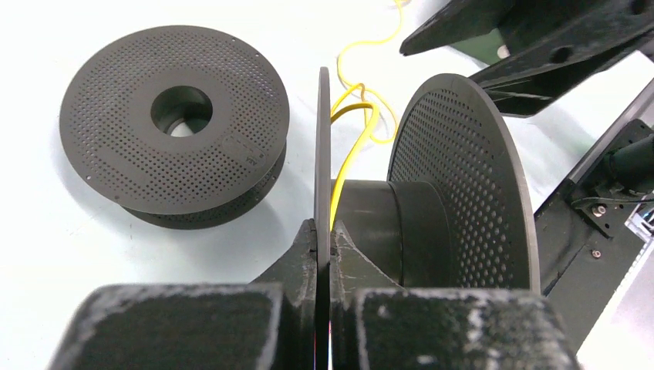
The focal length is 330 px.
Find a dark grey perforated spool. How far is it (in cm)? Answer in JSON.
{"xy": [178, 73], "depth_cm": 31.6}
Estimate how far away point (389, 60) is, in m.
0.451
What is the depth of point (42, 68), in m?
0.364
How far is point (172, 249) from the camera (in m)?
0.324
